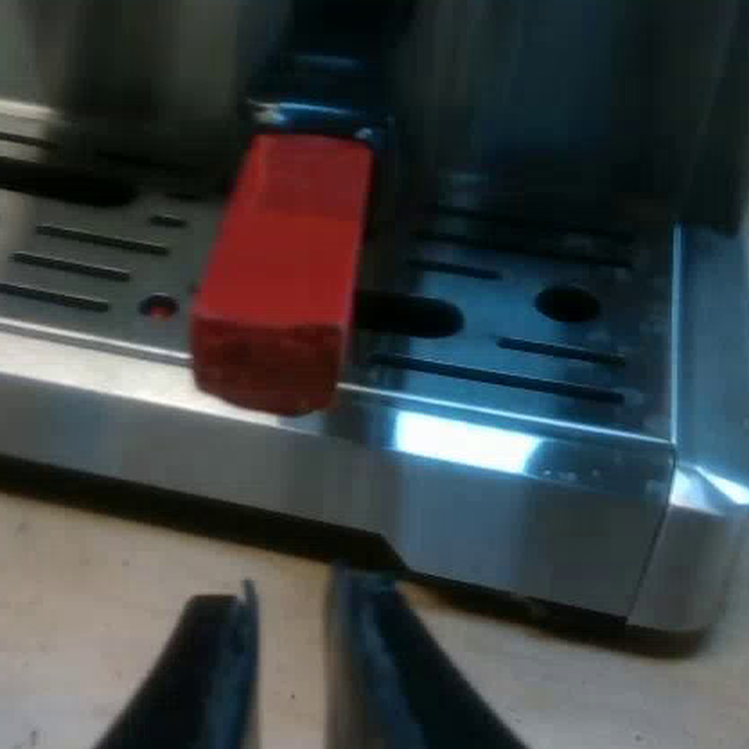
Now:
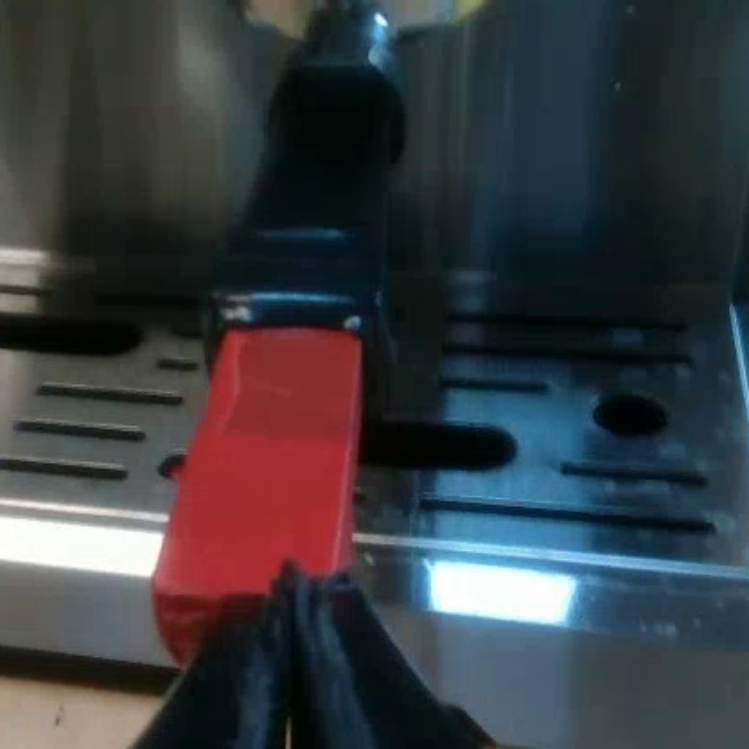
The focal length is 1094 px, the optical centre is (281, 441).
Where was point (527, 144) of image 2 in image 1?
[508, 53]
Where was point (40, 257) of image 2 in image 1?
[49, 114]
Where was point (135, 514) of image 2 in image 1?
[116, 342]
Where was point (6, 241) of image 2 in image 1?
[19, 96]
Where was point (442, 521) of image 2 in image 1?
[388, 374]
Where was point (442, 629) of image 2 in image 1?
[375, 462]
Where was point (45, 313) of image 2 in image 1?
[50, 164]
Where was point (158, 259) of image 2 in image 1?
[159, 130]
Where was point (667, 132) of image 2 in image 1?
[635, 54]
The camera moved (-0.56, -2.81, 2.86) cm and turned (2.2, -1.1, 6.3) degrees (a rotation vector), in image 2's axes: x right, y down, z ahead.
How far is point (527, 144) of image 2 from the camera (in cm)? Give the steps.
Same point in image 1: (508, 53)
Lens distortion: small
With the camera's turn undone = (508, 53) rotated by (-2.2, 1.1, -6.3) degrees = (485, 75)
Shift in y = 75 - 144 = -69 px
Pixels from centre = 75 - 441 = -366 px
Depth = (focal length × move down - pixels from centre × move ahead) / shift = (1094 × (-2.81) - (-366) × 2.86) / (-69) = (-3074.14 - (-1046.76)) / (-69) = -2027.38 / (-69) = 29.4 cm
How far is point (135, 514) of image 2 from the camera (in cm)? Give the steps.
Same point in image 1: (116, 342)
Lens distortion: small
With the camera's turn undone = (116, 342) rotated by (-2.2, 1.1, -6.3) degrees = (130, 402)
Shift in y = 402 - 514 = -112 px
Pixels from centre = 402 - 441 = -39 px
Depth = (focal length × move down - pixels from centre × move ahead) / shift = (1094 × (-2.81) - (-39) × 2.86) / (-112) = (-3074.14 - (-111.54)) / (-112) = -2962.6 / (-112) = 26.5 cm
